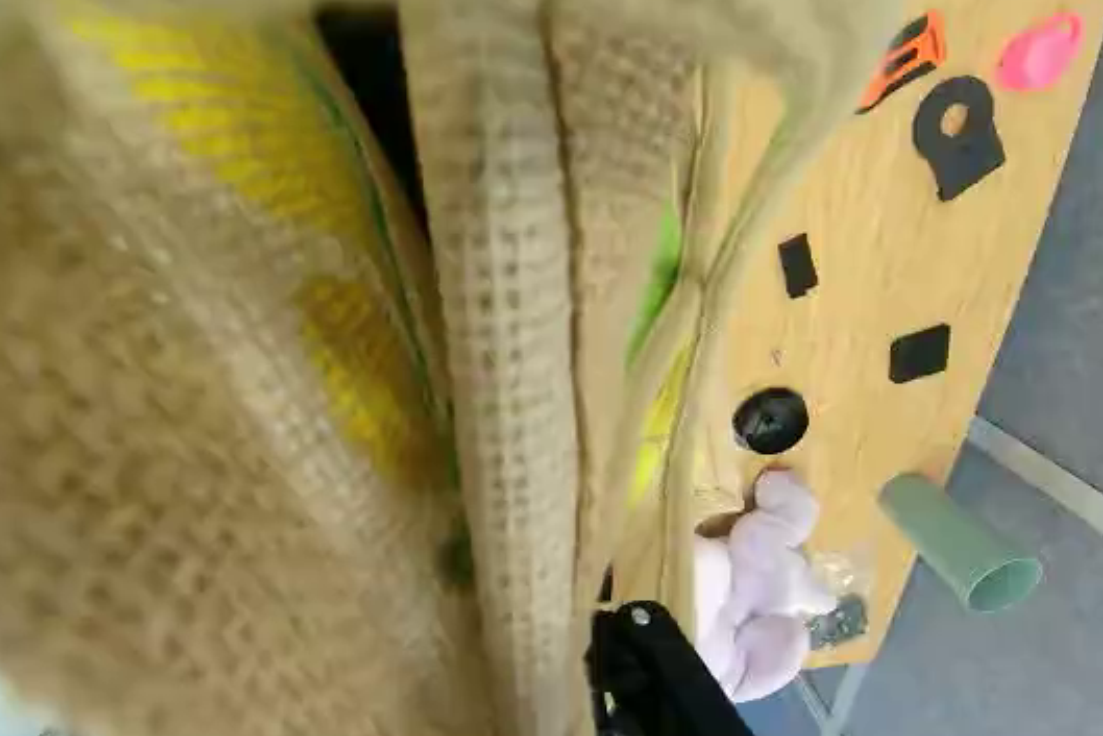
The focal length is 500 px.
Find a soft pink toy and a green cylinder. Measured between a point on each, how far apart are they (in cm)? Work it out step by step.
Soft pink toy: at (760, 591), depth ≈ 59.6 cm
Green cylinder: at (991, 576), depth ≈ 58.8 cm
Gap across the image ≈ 27.9 cm
Depth gap = 59.6 - 58.8 = 0.8 cm
Total distance = sqrt(gap across the image^2 + depth gap^2) = sqrt(27.9^2 + 0.8^2) = 27.9 cm
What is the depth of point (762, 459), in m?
0.646
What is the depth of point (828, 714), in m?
1.179
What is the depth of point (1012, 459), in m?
0.636
